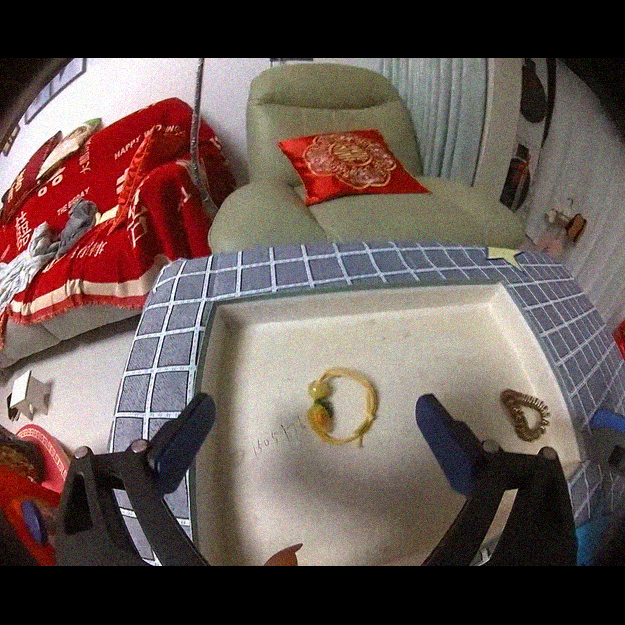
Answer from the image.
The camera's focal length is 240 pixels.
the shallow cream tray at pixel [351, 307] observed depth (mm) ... 207
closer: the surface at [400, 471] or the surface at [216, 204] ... surface at [400, 471]
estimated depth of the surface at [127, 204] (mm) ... 560
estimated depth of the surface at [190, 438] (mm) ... 79
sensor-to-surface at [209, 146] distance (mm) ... 850
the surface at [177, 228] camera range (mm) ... 563
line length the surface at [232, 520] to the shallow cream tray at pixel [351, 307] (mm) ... 190
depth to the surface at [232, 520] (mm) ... 110
